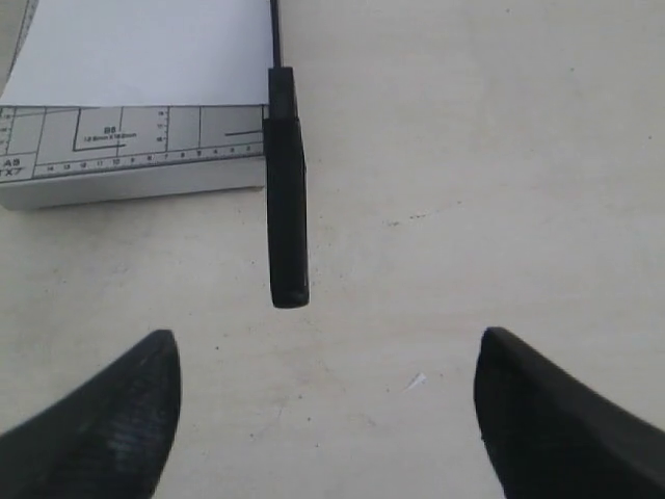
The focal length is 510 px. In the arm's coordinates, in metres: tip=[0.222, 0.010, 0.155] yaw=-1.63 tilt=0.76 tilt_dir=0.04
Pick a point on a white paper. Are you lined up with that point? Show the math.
White paper: pixel (90, 52)
Where the gripper would land if lowered straight down: (350, 411)
Gap right in the image ≈ -0.175 m
Gap up in the image ≈ 0.230 m
Image right, in the arm's axes = (cos(yaw), sin(yaw)) = (cos(-1.63), sin(-1.63)) = (-0.059, -0.998)
Image up, in the arm's axes = (-sin(yaw), cos(yaw)) = (0.998, -0.059)
Move = gap right * image right + gap up * image up = -0.175 * (-0.059, -0.998) + 0.230 * (0.998, -0.059) = (0.240, 0.161) m
Goal = tip + move = (0.222, 0.010) + (0.240, 0.161) = (0.462, 0.171) m
Distance to move = sqrt(0.240^2 + 0.161^2) = 0.289 m
Lined up (within 0.02 m)? 0.289 >= 0.02, so no
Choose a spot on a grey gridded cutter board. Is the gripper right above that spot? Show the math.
Grey gridded cutter board: pixel (63, 155)
Where the gripper would land if lowered straight down: (350, 411)
Gap right in the image ≈ -0.174 m
Gap up in the image ≈ 0.147 m
Image right, in the arm's axes = (cos(yaw), sin(yaw)) = (cos(-1.63), sin(-1.63)) = (-0.059, -0.998)
Image up, in the arm's axes = (-sin(yaw), cos(yaw)) = (0.998, -0.059)
Move = gap right * image right + gap up * image up = -0.174 * (-0.059, -0.998) + 0.147 * (0.998, -0.059) = (0.157, 0.165) m
Goal = tip + move = (0.222, 0.010) + (0.157, 0.165) = (0.379, 0.175) m
Distance to move = sqrt(0.157^2 + 0.165^2) = 0.228 m
Lined up (within 0.02 m)? 0.228 >= 0.02, so no
